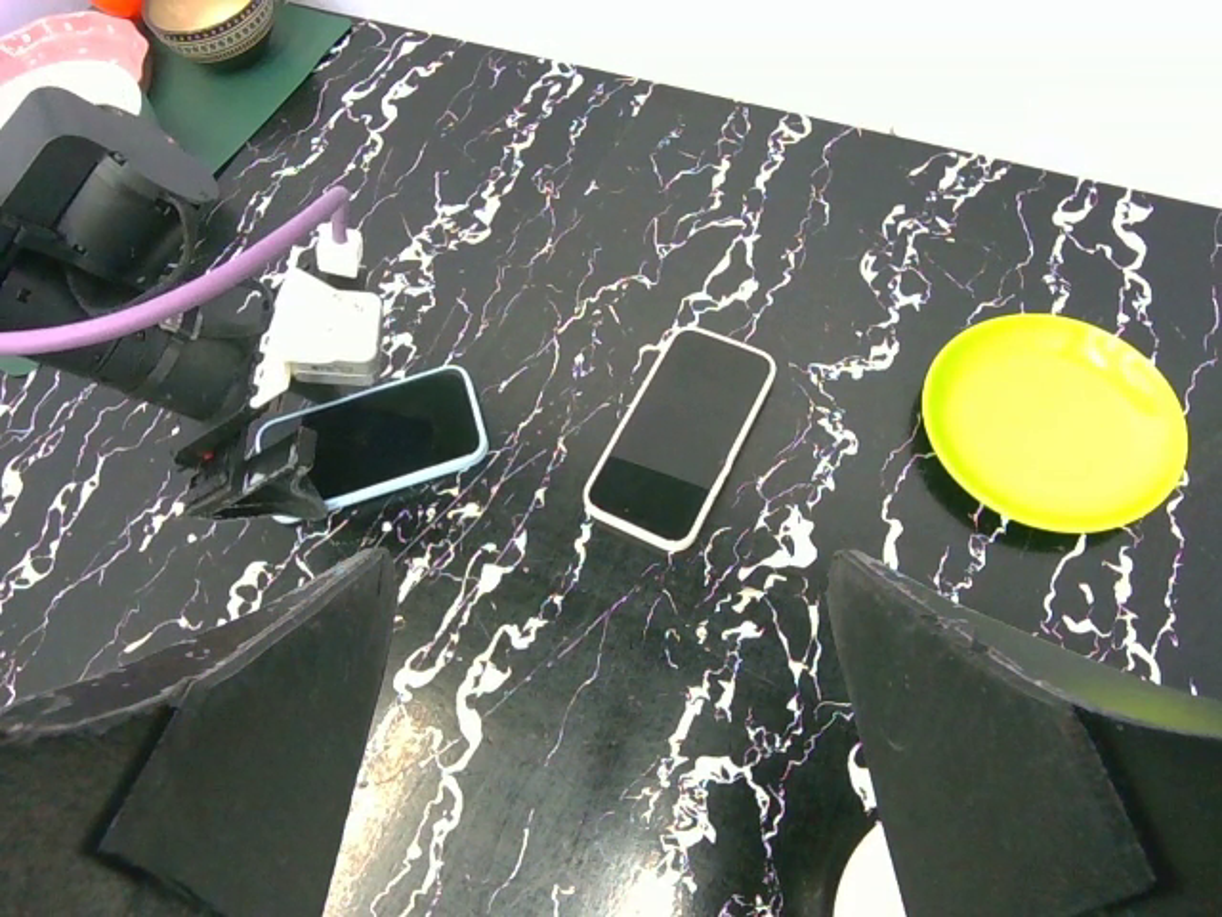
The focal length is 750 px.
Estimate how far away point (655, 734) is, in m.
0.415
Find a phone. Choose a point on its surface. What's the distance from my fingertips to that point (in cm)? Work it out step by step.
Where the fingertips would meet: pixel (609, 564), depth ≈ 14.9 cm
Phone: pixel (659, 476), depth ≈ 47.1 cm
Ahead = object depth - fingertip depth = 47.1 - 14.9 = 32.2 cm
Right of the fingertips ≈ 2.8 cm
Down from the fingertips ≈ -1.3 cm
Straight-line distance = √(ahead² + right² + down²) = √(32.2² + 2.8² + (-1.3)²) = 32.3 cm
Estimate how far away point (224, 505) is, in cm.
40.2
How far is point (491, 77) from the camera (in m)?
0.671
